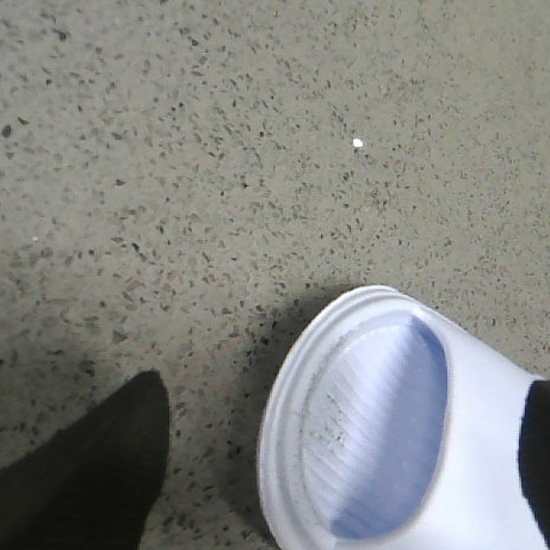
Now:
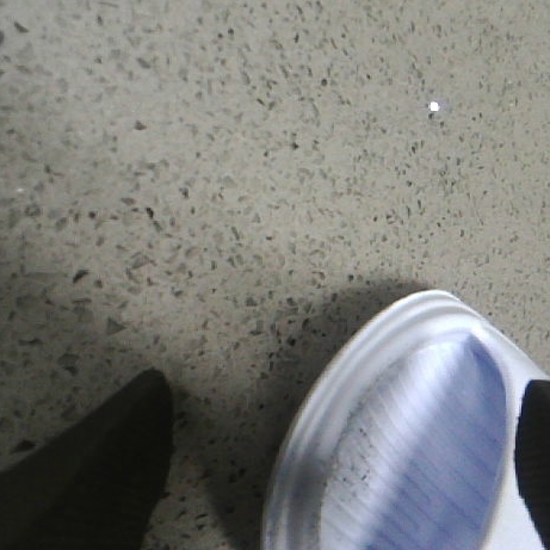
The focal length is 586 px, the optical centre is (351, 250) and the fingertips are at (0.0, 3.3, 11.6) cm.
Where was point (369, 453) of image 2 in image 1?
[340, 418]
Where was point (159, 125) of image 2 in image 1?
[134, 180]
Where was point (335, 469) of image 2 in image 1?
[311, 427]
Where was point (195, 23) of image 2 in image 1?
[152, 102]
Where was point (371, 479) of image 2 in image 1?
[345, 439]
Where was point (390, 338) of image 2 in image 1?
[339, 321]
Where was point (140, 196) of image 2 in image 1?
[126, 235]
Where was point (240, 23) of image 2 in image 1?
[187, 98]
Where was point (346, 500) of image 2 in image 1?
[325, 455]
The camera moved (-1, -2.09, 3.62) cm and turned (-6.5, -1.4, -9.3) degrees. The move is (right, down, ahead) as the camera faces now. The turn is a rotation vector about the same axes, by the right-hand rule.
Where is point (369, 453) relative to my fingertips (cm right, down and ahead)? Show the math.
Match in image 1: (340, 418)
Lens distortion: small
Corrected for the turn = (340, 418) rotated by (6.5, 1.4, 9.3) degrees = (333, 346)
Disparity in y = 346 - 453 = -107 px
Pixels from centre = 346 - 250 = 96 px
Depth = (focal length * move down - pixels from centre * move ahead) / disparity = (586 * (-2.09) - 96 * 3.62) / (-107) = (-1224.74 - 347.52) / (-107) = -1572.26 / (-107) = 14.7 cm
Right of the camera = (x - centre x) * depth / focal length = (369 - 351) * 14.7 / 586 = 0.5 cm
Down from the camera = (y - centre y) * depth / focal length = (453 - 250) * 14.7 / 586 = 5.1 cm
Offset = (right, down, depth) - fingertips = (0.5, 5.1, 14.7) - (0.0, 3.3, 11.6) = (0.5, 1.8, 3.1) cm
Between the fingers? no
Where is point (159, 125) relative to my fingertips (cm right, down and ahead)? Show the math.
Match in image 1: (134, 180)
Lens distortion: small
Corrected for the turn = (134, 180) rotated by (6.5, 1.4, 9.3) degrees = (165, 79)
Disparity in y = 79 - 125 = -46 px
Pixels from centre = 79 - 250 = -171 px
Depth = (focal length * move down - pixels from centre * move ahead) / disparity = (586 * (-2.09) - (-171) * 3.62) / (-46) = (-1224.74 - (-619.02)) / (-46) = -605.72 / (-46) = 13.2 cm
Right of the camera = (x - centre x) * depth / focal length = (159 - 351) * 13.2 / 586 = -4.3 cm
Down from the camera = (y - centre y) * depth / focal length = (125 - 250) * 13.2 / 586 = -2.8 cm
Offset = (right, down, depth) - fingertips = (-4.3, -2.8, 13.2) - (0.0, 3.3, 11.6) = (-4.3, -6.1, 1.6) cm
Between the fingers? no
